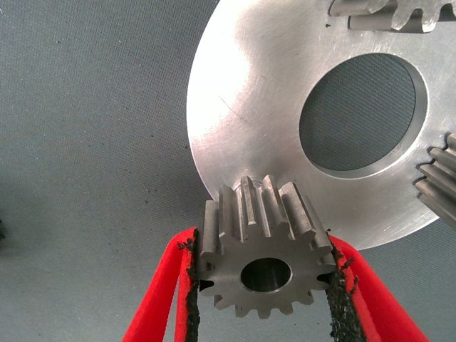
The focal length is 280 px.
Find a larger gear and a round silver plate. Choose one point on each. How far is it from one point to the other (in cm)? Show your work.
Larger gear: at (265, 246), depth ≈ 7.8 cm
Round silver plate: at (265, 53), depth ≈ 9.7 cm
Difference in the image plane ≈ 6.3 cm
Depth difference = 9.7 − 7.8 = 1.9 cm
Distance = √(difference in the image plane² + depth difference²) = √(6.3² + 1.9²) = 6.6 cm
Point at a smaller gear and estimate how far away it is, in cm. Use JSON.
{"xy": [437, 188], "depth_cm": 11.7}
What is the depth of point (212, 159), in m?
0.115
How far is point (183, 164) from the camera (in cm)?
12.2
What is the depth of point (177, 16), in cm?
9.6
